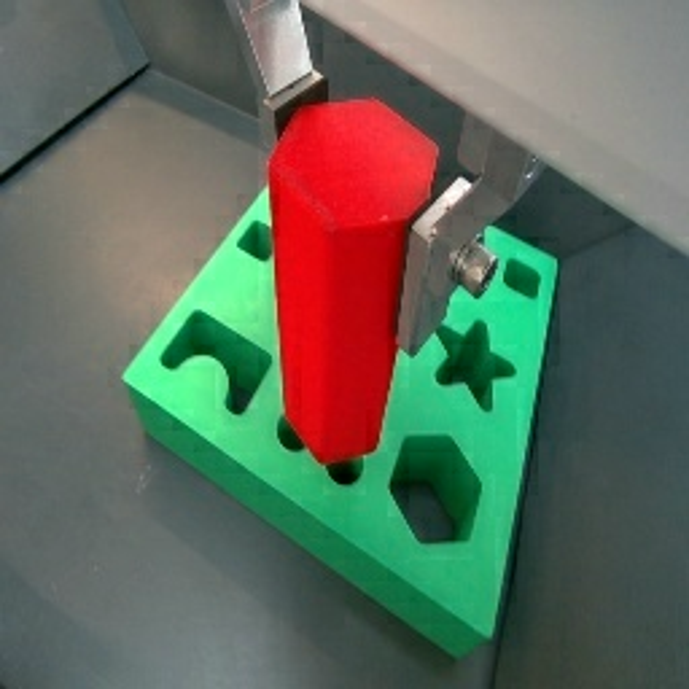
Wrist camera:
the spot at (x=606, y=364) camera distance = 29.8 centimeters.
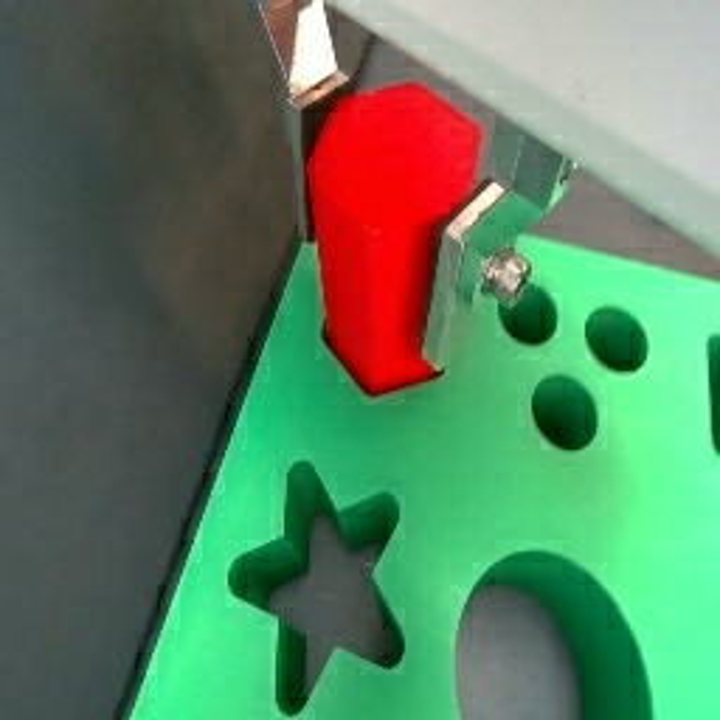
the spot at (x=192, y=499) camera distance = 19.6 centimeters.
